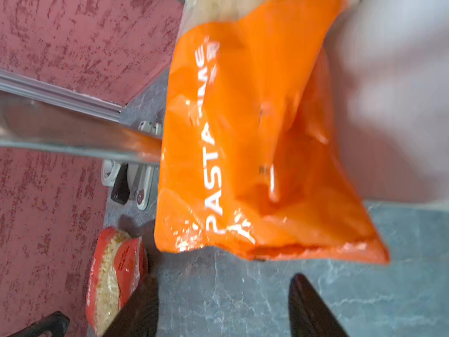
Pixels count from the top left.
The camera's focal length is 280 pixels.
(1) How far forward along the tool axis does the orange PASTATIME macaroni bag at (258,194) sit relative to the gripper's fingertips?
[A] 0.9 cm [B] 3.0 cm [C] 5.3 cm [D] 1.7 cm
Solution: C
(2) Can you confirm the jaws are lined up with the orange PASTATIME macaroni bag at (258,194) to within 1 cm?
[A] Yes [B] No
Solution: B
